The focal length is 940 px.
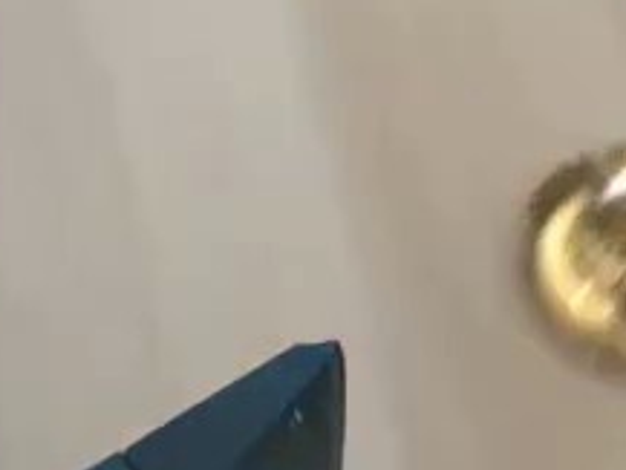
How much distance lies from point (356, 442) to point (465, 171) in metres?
0.081

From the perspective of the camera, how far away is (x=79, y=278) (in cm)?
25.2

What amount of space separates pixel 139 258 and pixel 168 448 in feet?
0.586

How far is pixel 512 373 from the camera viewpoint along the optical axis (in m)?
0.229

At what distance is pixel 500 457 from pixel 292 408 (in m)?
0.147

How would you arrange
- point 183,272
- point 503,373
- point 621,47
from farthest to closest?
1. point 621,47
2. point 183,272
3. point 503,373

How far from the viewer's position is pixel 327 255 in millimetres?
249

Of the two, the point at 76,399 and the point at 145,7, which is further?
the point at 145,7

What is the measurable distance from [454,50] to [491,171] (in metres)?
0.044

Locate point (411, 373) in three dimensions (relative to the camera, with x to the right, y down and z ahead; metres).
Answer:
(0.025, 0.034, 0.232)

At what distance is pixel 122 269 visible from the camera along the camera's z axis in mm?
253

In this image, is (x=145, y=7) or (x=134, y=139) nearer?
(x=134, y=139)

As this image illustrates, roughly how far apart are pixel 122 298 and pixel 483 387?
0.305ft

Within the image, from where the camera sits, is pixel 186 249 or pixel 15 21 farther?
pixel 15 21

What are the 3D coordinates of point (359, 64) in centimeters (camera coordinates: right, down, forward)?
(1.4, -5.0, 27.8)

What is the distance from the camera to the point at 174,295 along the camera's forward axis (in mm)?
248

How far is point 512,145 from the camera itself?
0.856ft

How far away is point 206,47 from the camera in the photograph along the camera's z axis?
284mm

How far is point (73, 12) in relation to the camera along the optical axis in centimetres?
29.4

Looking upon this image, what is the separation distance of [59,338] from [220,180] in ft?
0.186

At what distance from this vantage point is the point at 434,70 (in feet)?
0.902

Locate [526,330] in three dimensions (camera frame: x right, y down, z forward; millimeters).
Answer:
(55, 24, 234)

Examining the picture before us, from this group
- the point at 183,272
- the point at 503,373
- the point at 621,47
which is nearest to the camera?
the point at 503,373
